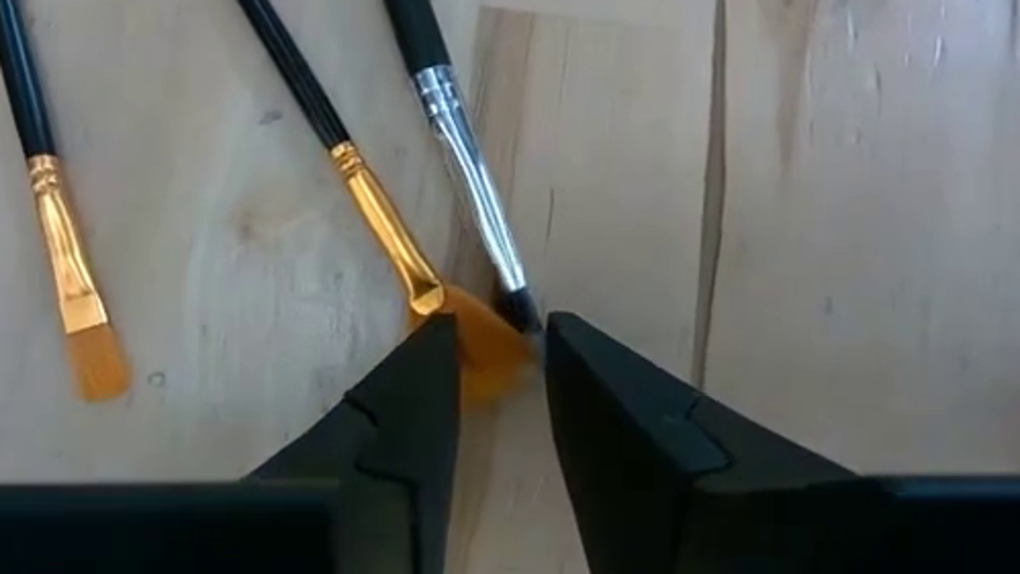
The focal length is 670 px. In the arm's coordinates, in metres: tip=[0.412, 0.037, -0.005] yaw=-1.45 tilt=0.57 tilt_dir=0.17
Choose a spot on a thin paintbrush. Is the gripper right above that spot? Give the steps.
Thin paintbrush: at (90, 333)
Where the gripper would land: (517, 347)
Error right in the image ≈ -0.071 m
Error up in the image ≈ 0.002 m
Image right, in the arm's axes = (cos(yaw), sin(yaw)) = (cos(-1.45), sin(-1.45)) = (0.121, -0.993)
Image up, in the arm's axes = (-sin(yaw), cos(yaw)) = (0.993, 0.121)
Move = error right × image right + error up × image up = -0.071 × (0.121, -0.993) + 0.002 × (0.993, 0.121) = (-0.007, 0.071) m
Goal = tip + move = (0.412, 0.037) + (-0.007, 0.071) = (0.405, 0.108) m
Distance to move = √((-0.007)² + 0.071²) = 0.071 m
Lined up (within 0.02 m)? 0.071 ≥ 0.02, so no
